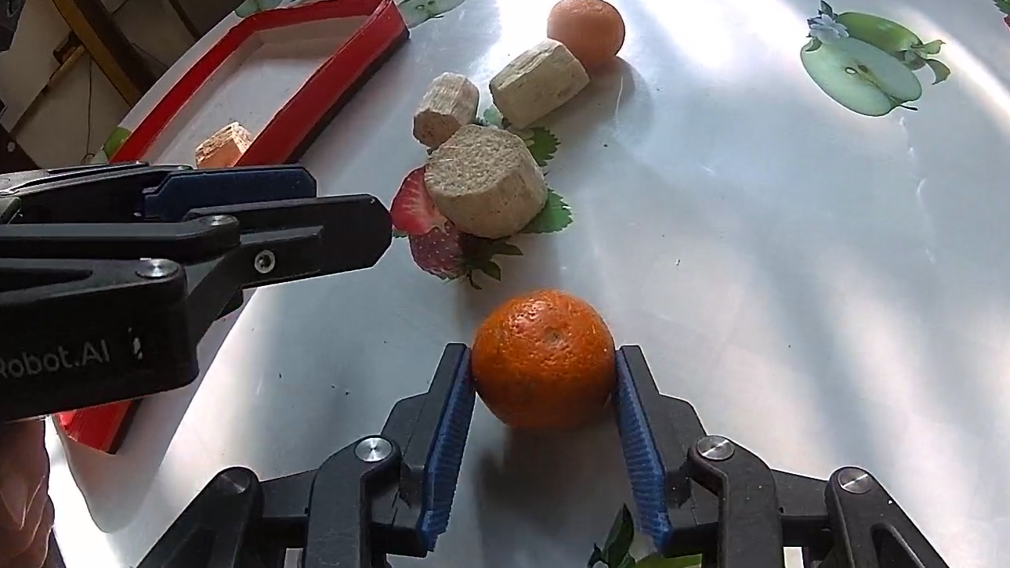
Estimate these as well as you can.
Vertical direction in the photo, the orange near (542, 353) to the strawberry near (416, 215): up.
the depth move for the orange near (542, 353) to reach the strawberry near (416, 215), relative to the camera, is farther
